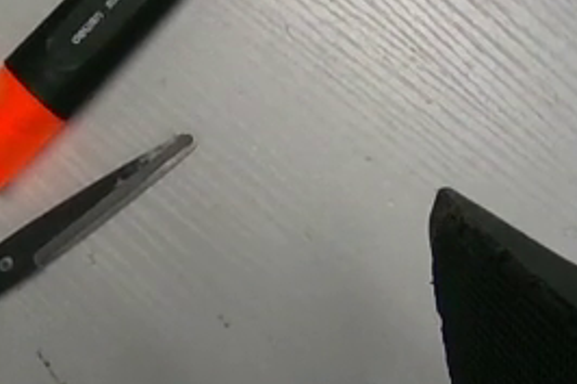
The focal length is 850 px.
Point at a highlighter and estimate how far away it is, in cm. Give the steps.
Pixel: (63, 61)
Opposite edges: (49, 16), (109, 72)
Size in pixels = sqrt((109 - 49)^2 + (72 - 16)^2) = 82 px
Actual size: about 2.5 cm
Depth = focal length * actual size / size in pixels = 850 * 2.5 / 82 = 25.9 cm
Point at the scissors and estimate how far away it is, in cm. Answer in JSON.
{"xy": [16, 261], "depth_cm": 27.0}
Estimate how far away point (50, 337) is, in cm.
27.3
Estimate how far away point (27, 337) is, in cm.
27.4
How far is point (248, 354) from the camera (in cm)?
26.5
